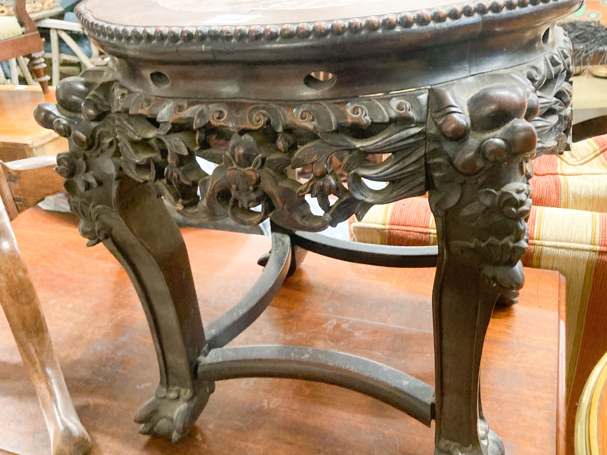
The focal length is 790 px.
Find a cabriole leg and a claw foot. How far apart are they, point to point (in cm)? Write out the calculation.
Cabriole leg: pixel (160, 303), depth ≈ 68.2 cm
Claw foot: pixel (173, 410), depth ≈ 71.8 cm
Difference across the image ≈ 10.1 cm
Depth difference = 71.8 − 68.2 = 3.6 cm
Straight-line distance = √(difference across the image² + depth difference²) = √(10.1² + 3.6²) = 10.7 cm
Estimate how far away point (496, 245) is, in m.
0.519
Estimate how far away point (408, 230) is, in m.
0.887
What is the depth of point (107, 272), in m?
1.002
